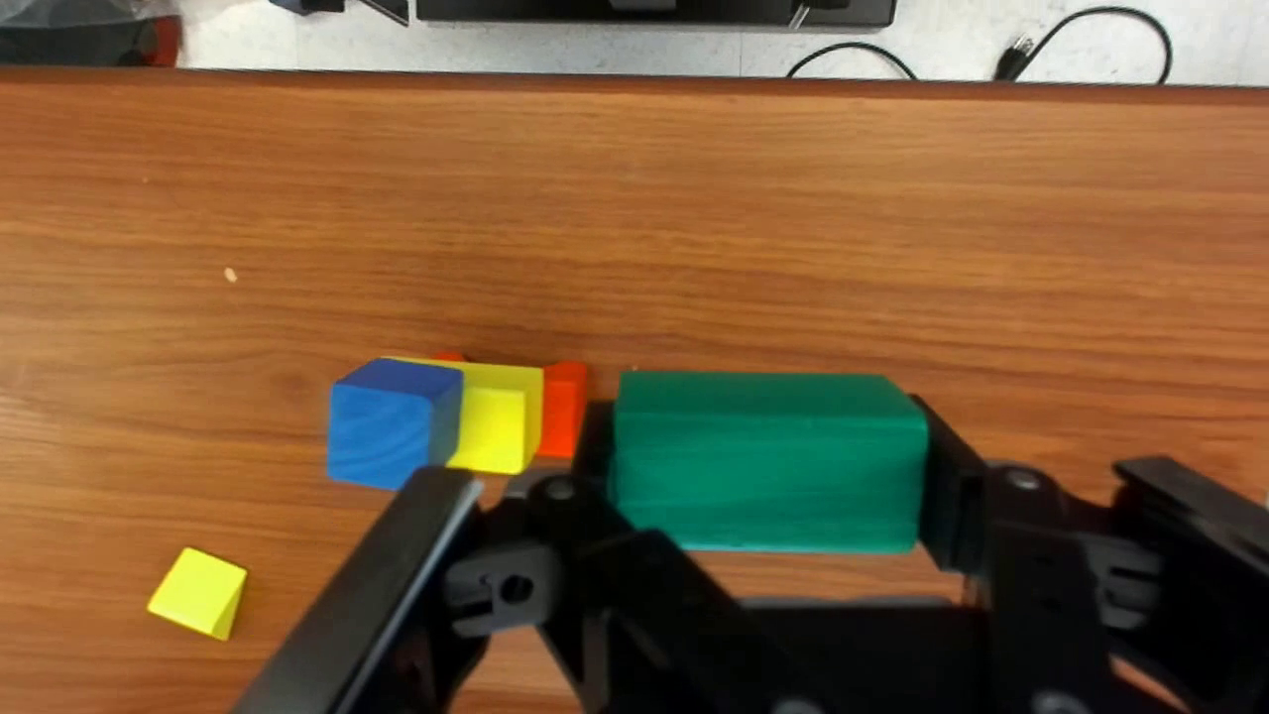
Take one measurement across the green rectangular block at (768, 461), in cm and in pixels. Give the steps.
Actual size ~ 4.1 cm
Opposite edges: (767, 550), (769, 374)
Size in pixels = sqrt((769 - 767)**2 + (550 - 374)**2) = 176 px
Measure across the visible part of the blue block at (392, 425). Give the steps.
Actual size ~ 4.0 cm
Opposite edges: (387, 488), (399, 362)
Size in pixels = sqrt((399 - 387)**2 + (488 - 362)**2) = 127 px
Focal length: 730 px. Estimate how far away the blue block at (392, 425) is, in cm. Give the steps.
Distance from the camera = focal length * actual size / size in pixels = 730 * 4.0 / 127 = 23.0 cm
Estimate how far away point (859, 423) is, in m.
0.150
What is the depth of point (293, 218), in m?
0.296
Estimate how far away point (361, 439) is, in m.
0.222
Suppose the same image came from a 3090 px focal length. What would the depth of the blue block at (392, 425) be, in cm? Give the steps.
Distance from the camera = focal length * actual size / size in pixels = 3090 * 4.0 / 127 = 97.3 cm
